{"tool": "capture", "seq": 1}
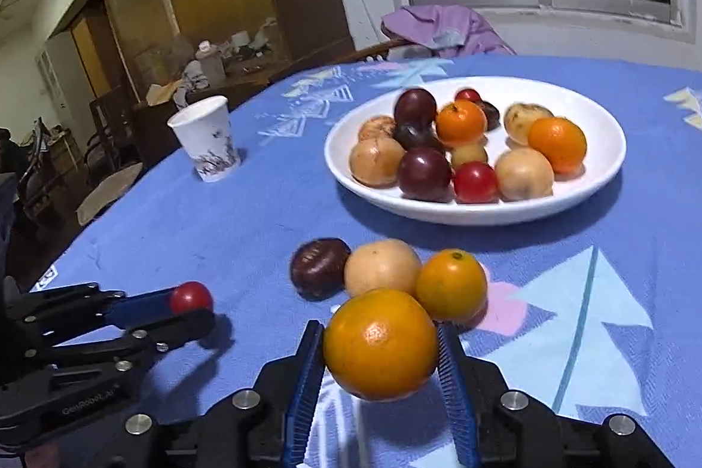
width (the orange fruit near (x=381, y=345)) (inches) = 1.4
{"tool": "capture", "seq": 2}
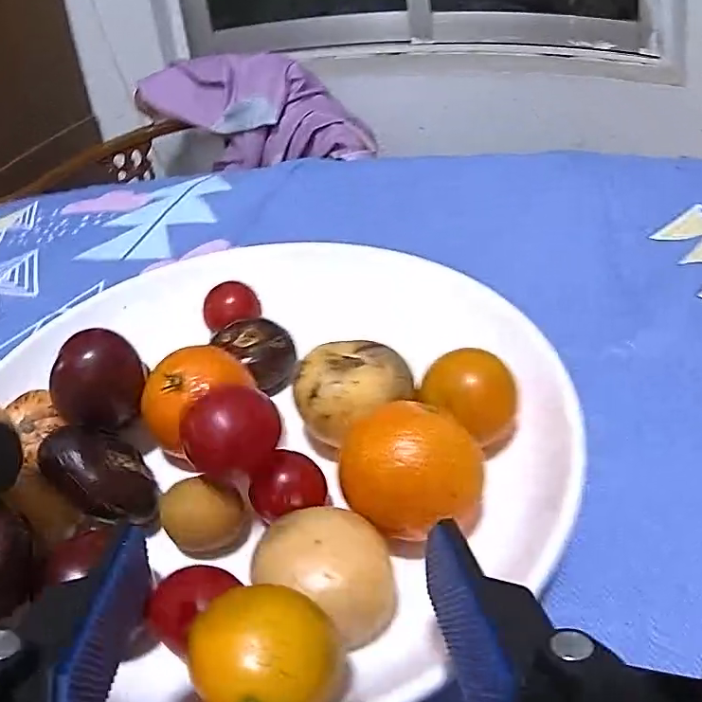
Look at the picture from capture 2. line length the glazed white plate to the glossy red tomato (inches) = 4.6
